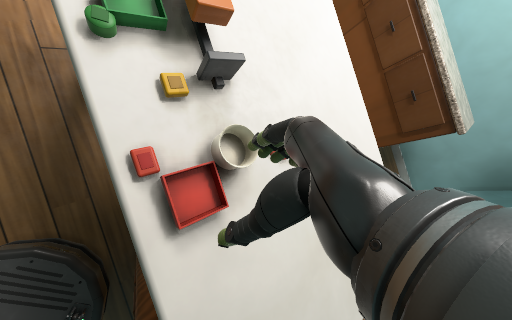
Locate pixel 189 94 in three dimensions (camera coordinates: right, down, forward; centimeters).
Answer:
(-15.7, -15.5, 43.4)

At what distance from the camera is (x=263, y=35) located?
60.0cm

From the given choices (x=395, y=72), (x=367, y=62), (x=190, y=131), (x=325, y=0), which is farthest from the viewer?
(x=367, y=62)

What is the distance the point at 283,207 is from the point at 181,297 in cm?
39.0

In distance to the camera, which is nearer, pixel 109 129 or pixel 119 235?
pixel 109 129

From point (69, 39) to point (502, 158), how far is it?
3.516 m

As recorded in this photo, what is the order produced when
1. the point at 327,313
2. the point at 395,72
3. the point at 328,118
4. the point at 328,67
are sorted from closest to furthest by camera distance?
the point at 327,313 < the point at 328,118 < the point at 328,67 < the point at 395,72

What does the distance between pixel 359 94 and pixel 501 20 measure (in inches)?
93.98

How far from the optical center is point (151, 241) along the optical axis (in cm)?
34.8

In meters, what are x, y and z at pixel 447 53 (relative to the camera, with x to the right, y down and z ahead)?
(1.690, -0.940, 1.622)

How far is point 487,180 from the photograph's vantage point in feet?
7.101

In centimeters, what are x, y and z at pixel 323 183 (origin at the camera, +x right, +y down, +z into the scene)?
(3.1, 1.1, 8.3)

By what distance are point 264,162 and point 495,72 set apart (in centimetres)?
300.0

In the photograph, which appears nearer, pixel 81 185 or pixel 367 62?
pixel 81 185

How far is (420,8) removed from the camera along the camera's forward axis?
1517mm

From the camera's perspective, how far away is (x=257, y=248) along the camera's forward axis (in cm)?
46.5

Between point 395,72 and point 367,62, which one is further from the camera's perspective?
point 367,62

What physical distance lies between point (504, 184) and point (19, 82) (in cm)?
411.2

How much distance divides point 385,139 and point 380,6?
126.2 cm

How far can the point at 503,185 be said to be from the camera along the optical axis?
208.0 cm

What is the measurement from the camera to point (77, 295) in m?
0.648

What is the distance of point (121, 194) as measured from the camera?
0.337m

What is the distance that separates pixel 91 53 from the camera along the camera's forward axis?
345 mm
